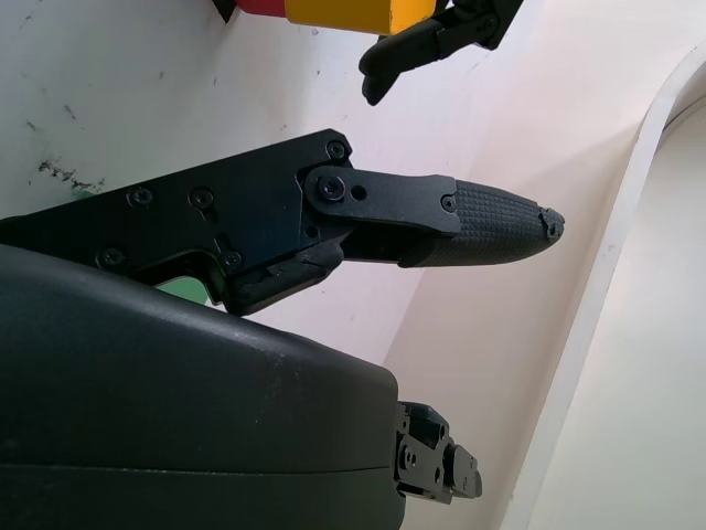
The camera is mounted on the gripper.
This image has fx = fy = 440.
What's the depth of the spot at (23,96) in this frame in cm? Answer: 14.7 cm
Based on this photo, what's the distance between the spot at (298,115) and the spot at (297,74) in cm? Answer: 2.4 cm
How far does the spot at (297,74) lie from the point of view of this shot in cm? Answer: 25.5 cm
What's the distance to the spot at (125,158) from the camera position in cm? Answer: 18.4 cm
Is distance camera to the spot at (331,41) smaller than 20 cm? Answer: nope
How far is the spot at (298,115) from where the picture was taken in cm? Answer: 26.8 cm
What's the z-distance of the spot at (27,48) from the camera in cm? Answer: 14.3 cm
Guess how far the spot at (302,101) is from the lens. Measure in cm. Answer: 26.8 cm
